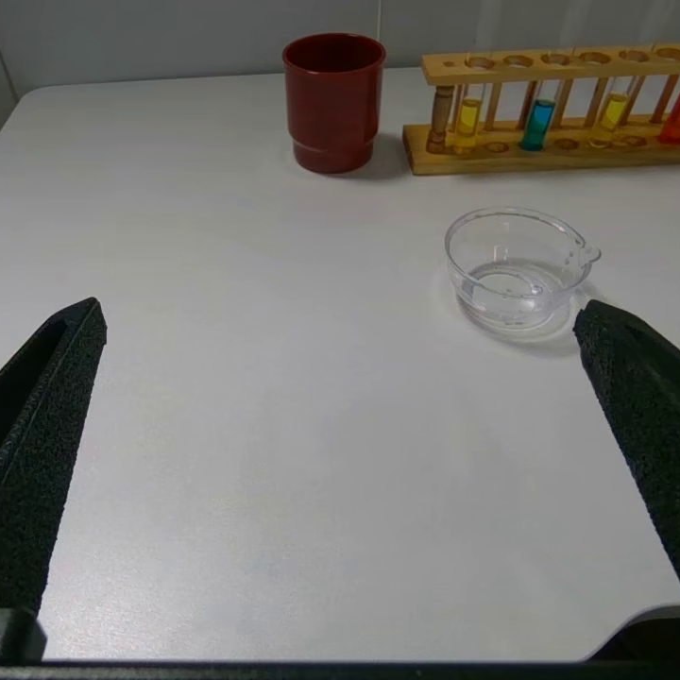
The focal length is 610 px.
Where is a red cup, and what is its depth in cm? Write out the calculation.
Position in the image: (320, 133)
Endpoints: (287, 103), (379, 103)
Size in pixels = 379 - 287 = 92 px
Actual size ≈ 7.2 cm
Depth = focal length · actual size / size in pixels = 610 · 7.2 / 92 = 47.7 cm
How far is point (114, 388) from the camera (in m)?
0.365
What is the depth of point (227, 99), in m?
0.609
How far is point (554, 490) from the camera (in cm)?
30.4
